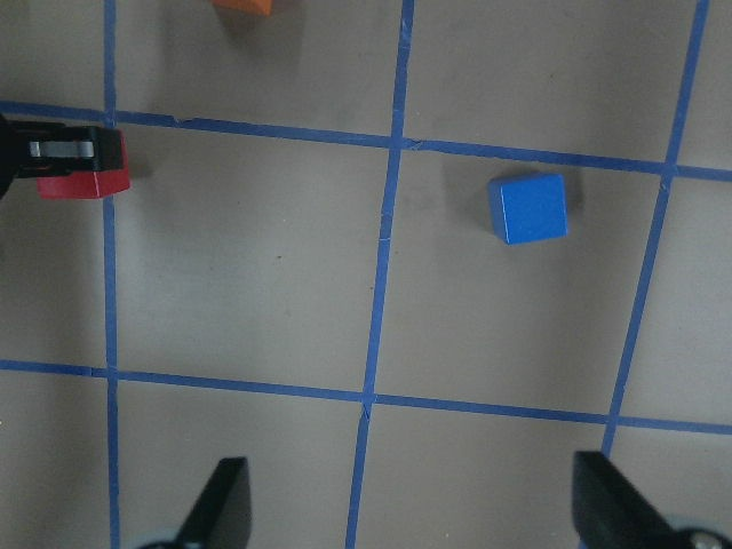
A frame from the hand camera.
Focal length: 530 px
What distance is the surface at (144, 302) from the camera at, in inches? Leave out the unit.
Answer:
19.3
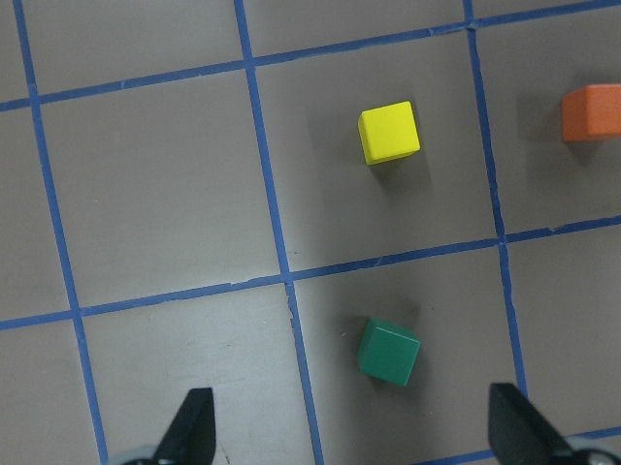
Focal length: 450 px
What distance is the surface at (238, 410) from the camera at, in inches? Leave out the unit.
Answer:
19.9
